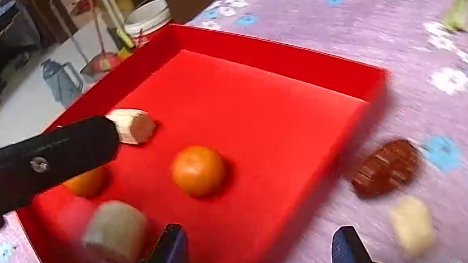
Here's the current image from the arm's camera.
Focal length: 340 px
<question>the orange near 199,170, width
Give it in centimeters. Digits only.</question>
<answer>3.4</answer>
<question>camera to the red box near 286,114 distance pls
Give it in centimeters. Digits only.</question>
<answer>25.3</answer>
